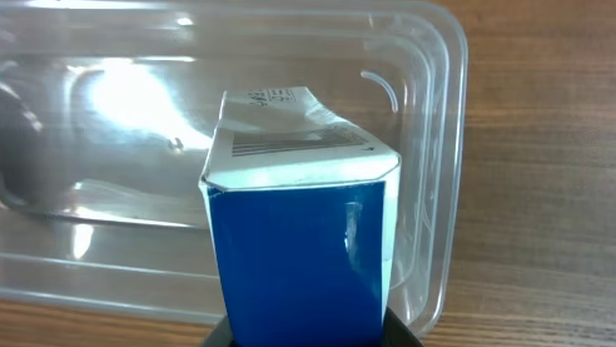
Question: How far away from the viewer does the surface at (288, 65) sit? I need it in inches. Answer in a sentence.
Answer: The camera sees the surface at (288, 65) at a depth of 9.9 in.

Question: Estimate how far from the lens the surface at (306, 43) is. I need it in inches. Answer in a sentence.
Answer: The estimated depth of the surface at (306, 43) from the camera is 9.8 in.

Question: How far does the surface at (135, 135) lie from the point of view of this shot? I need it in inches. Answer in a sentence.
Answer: Relative to the camera, the surface at (135, 135) sits at a depth of 10.9 in.

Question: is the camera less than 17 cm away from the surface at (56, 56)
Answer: no

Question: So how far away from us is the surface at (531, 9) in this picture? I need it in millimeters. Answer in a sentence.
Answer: In this image, the depth of the surface at (531, 9) is roughly 225 mm.

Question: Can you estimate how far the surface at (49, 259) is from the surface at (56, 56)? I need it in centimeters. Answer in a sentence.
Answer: The surface at (56, 56) and the surface at (49, 259) are 14.6 cm apart.

